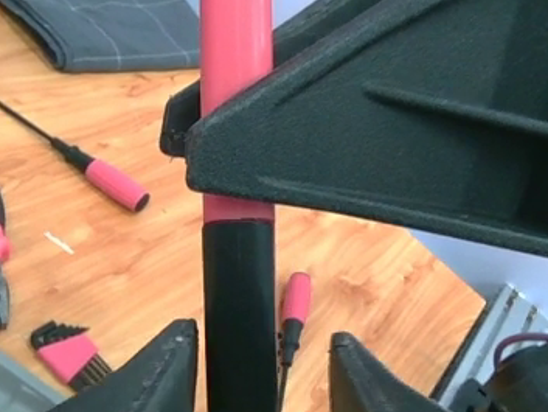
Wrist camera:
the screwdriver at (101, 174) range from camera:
0.506m
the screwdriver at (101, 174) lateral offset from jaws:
0.142m to the left
